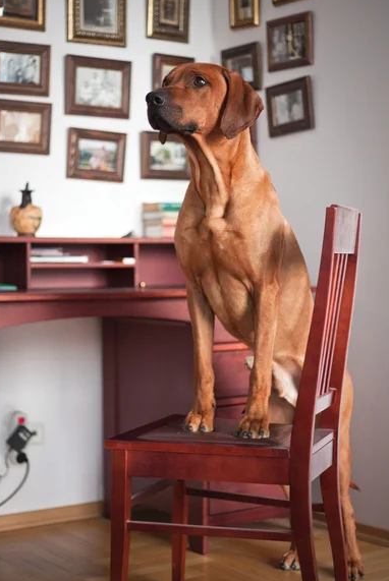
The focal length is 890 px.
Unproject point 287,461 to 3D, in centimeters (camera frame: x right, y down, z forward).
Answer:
(23, 43, 225)

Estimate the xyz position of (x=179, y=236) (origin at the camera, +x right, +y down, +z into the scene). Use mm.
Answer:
(-42, -152, 2518)

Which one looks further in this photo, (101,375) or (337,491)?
(101,375)

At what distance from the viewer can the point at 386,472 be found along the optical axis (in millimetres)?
3409

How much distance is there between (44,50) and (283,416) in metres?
1.92

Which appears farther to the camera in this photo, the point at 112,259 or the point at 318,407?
the point at 112,259

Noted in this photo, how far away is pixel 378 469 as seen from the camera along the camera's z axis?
11.3 feet

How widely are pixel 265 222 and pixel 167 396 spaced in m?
1.28

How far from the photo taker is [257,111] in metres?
2.38

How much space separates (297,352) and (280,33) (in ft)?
5.71

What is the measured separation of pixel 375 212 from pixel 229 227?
1.17 meters

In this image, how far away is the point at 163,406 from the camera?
356 centimetres

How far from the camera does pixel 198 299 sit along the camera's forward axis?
2.59 m

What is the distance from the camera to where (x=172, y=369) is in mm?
3509

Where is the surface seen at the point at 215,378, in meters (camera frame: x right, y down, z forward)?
(0.08, 0.32, 3.31)

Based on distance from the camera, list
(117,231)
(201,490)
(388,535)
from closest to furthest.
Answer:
1. (201,490)
2. (388,535)
3. (117,231)

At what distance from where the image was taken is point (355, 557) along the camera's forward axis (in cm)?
297

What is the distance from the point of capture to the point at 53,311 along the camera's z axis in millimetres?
3035

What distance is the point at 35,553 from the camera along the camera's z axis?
10.9 feet

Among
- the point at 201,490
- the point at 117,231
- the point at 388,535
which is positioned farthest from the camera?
the point at 117,231

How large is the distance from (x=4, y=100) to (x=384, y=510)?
224 cm

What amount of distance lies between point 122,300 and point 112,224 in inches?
34.9

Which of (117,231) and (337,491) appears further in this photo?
(117,231)
